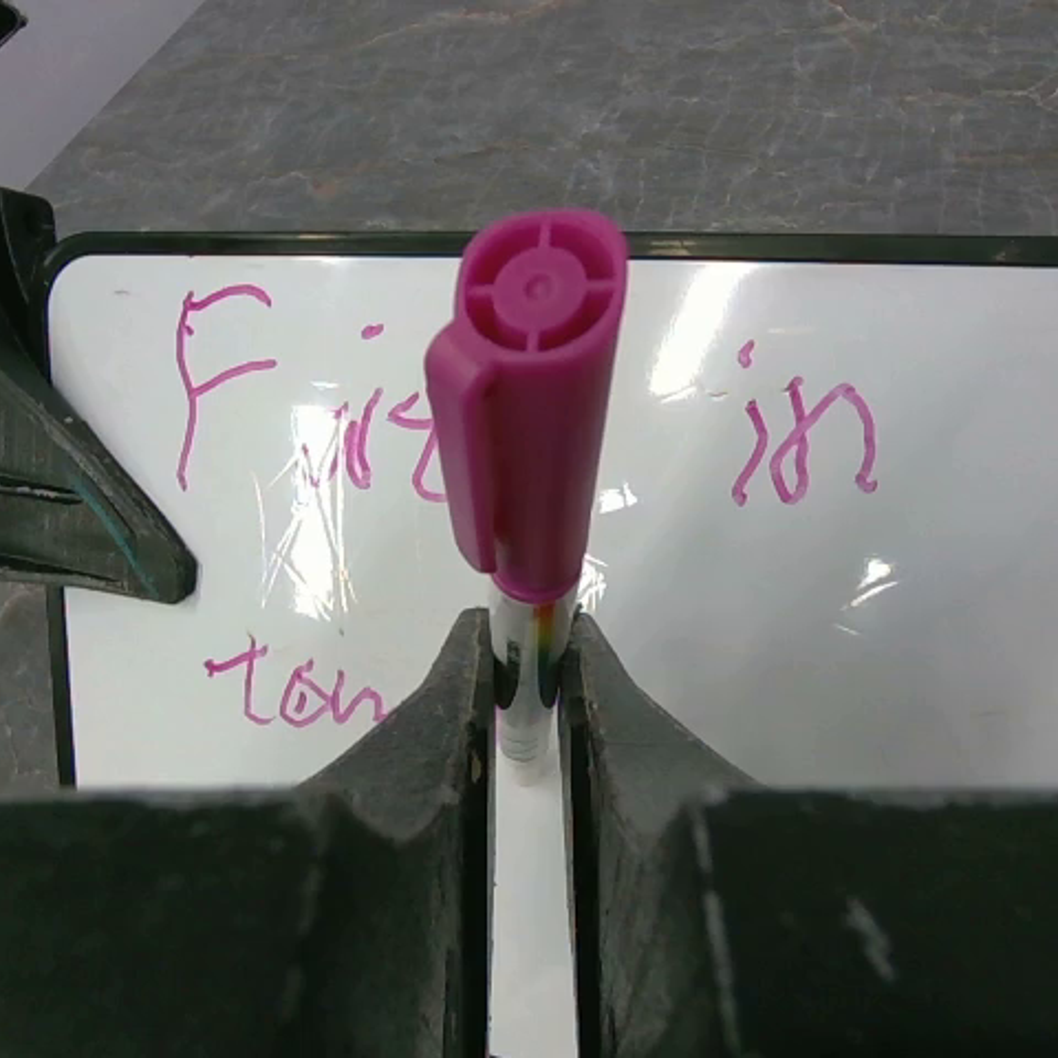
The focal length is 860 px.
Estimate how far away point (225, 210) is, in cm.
50.3
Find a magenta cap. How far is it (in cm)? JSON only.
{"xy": [519, 364], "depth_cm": 6.0}
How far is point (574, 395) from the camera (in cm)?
6.5
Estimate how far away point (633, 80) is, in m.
0.446
